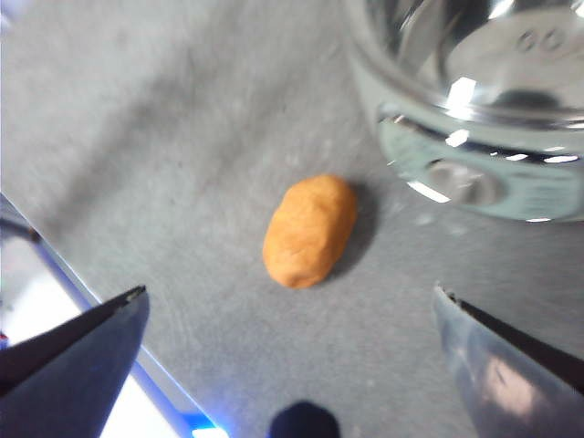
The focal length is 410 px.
Q1. Using the camera's axis convention (x right, y down, z forward), give the vector in cm that goes from the gripper's fingertips to the potato.
A1. (0.7, -2.1, 16.4)

